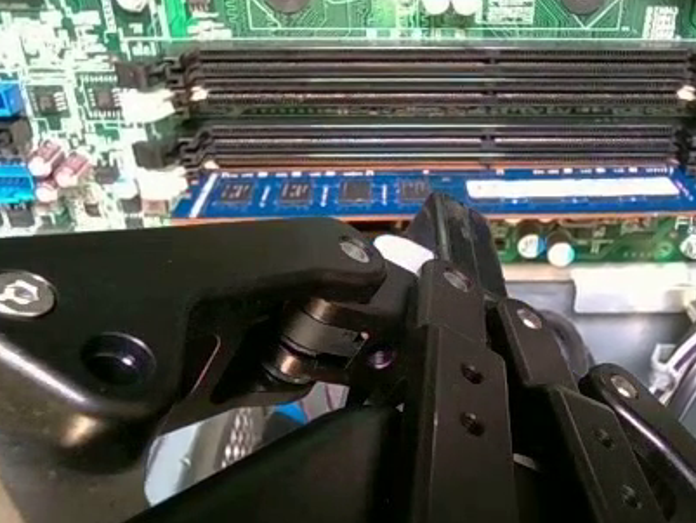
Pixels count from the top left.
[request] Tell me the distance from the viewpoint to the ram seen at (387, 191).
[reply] 17.3 cm or so.
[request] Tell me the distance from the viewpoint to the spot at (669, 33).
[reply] It's about 17.0 cm away.
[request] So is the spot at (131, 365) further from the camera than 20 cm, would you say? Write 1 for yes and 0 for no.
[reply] 0
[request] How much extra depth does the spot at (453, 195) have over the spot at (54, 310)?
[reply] About 9.7 cm.
